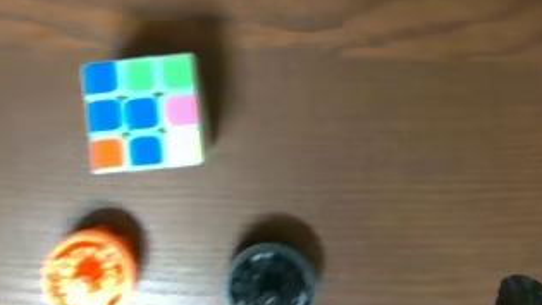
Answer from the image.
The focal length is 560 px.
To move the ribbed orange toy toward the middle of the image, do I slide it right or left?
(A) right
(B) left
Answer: A
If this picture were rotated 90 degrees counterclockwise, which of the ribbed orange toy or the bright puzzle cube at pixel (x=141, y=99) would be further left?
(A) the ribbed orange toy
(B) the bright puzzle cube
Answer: B
